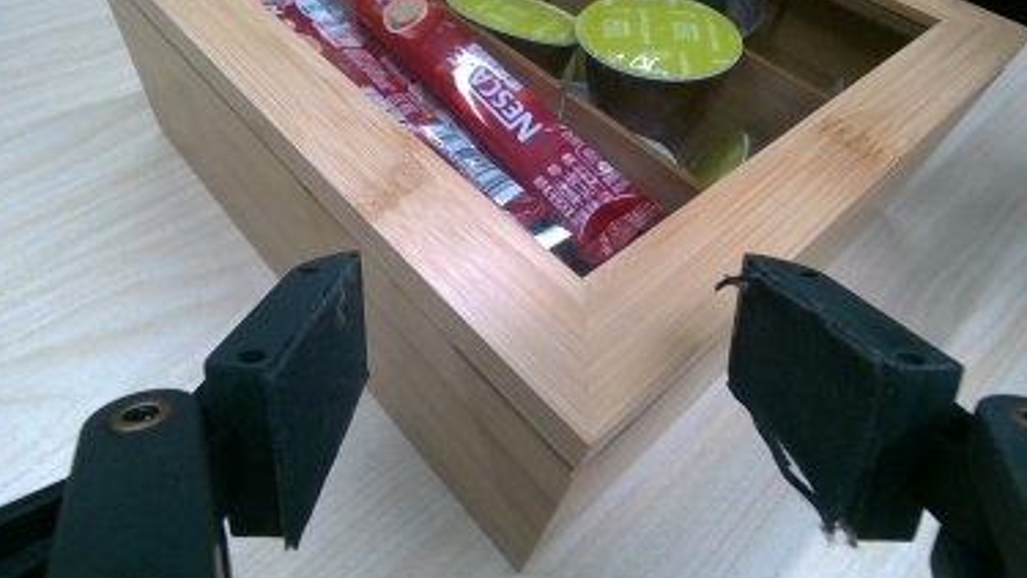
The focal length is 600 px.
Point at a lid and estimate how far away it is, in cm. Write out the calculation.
Position in the image: (655, 36)
Opposite edges: (580, 23), (739, 50)
Size in the image = √((739 - 580)² + (50 - 23)²) = 161 px
True size ≈ 5.1 cm
Depth = focal length × true size / size in the image = 600 × 5.1 / 161 = 19.0 cm
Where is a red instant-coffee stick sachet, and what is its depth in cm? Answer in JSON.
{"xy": [601, 204], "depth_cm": 16.3}
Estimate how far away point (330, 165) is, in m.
0.128
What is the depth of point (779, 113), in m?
0.197
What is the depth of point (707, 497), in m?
0.178
